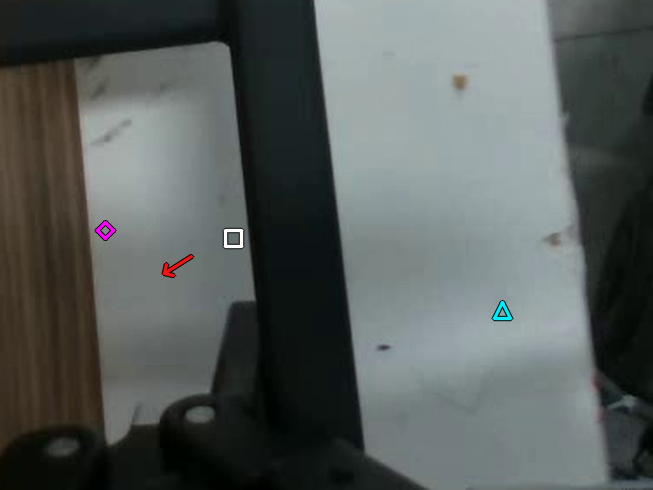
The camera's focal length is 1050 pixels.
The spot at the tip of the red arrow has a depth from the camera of 0.24m.
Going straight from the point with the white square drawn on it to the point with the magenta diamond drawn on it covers 0.03m.
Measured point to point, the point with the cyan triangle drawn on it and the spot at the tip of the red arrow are 0.08m apart.
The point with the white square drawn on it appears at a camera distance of 0.24m.
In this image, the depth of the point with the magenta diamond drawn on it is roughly 0.24m.
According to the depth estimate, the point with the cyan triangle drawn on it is 0.23m from the camera.
